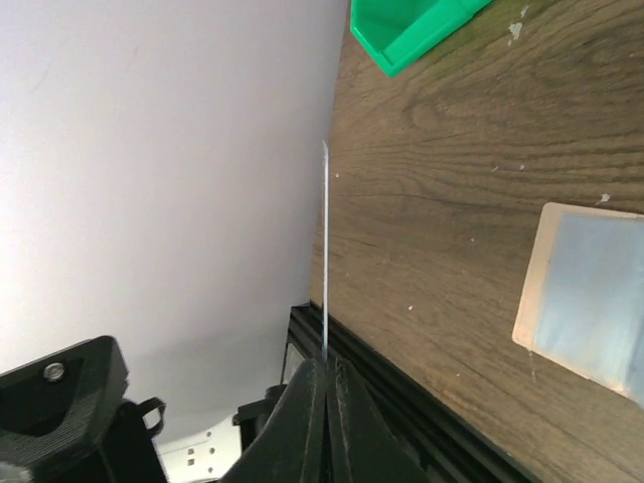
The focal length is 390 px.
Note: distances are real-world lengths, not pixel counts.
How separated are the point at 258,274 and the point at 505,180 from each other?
18.65 inches

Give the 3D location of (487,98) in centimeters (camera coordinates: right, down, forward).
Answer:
(14.6, -12.5, 33.9)

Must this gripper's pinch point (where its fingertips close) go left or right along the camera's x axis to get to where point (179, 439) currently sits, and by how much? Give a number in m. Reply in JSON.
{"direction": "left", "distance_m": 0.157}

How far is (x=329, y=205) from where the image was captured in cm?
61.1

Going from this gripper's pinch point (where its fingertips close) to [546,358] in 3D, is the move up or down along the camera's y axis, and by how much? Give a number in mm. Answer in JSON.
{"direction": "down", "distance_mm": 48}

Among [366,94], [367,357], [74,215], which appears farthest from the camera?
[74,215]

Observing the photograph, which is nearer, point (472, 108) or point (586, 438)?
point (586, 438)

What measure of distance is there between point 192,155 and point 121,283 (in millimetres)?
230

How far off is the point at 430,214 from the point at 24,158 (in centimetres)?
54.5

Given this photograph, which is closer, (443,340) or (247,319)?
(443,340)

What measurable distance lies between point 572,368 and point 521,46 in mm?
245

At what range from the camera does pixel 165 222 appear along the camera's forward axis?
2.044ft

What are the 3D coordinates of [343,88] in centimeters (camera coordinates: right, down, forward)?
(3.6, -23.5, 60.1)

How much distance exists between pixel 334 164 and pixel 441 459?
0.417m

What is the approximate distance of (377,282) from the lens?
1.554ft

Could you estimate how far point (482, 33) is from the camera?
34.9cm

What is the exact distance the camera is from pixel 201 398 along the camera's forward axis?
69.6cm

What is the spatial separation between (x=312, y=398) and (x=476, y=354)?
0.971ft

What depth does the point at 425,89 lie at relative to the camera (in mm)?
419

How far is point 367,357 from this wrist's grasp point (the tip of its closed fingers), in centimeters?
40.7

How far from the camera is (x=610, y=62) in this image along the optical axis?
9.77 inches

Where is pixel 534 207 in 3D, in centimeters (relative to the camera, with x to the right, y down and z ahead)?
(15.9, -2.5, 28.9)

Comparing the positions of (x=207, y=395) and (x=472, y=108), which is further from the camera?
(x=207, y=395)

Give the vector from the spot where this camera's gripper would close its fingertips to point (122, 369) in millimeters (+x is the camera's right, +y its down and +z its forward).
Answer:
(-82, 17, 62)

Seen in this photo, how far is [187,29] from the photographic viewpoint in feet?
1.937

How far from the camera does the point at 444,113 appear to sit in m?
0.389

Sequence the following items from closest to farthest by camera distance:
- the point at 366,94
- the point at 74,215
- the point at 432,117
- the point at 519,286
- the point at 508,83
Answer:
the point at 519,286
the point at 508,83
the point at 432,117
the point at 366,94
the point at 74,215
